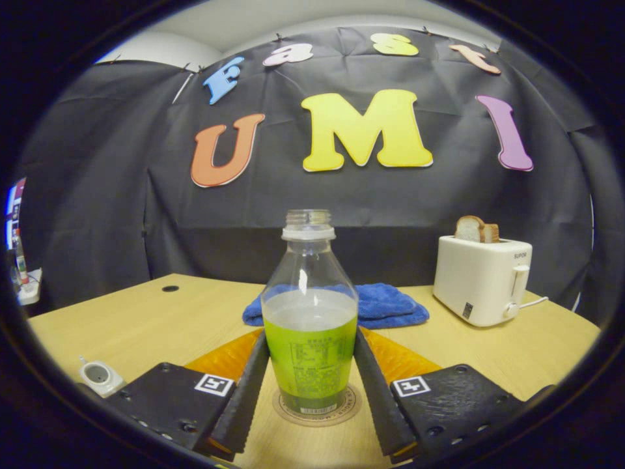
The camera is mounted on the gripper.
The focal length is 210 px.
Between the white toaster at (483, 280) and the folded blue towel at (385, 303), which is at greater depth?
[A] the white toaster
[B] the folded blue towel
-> B
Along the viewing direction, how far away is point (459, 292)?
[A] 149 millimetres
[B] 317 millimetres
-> B
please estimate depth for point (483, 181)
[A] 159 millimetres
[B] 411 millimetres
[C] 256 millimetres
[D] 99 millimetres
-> B
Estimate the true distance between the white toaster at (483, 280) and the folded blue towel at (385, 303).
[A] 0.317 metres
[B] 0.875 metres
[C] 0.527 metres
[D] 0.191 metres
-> D
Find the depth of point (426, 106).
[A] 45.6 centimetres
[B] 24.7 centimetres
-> A
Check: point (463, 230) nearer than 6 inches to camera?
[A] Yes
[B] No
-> B
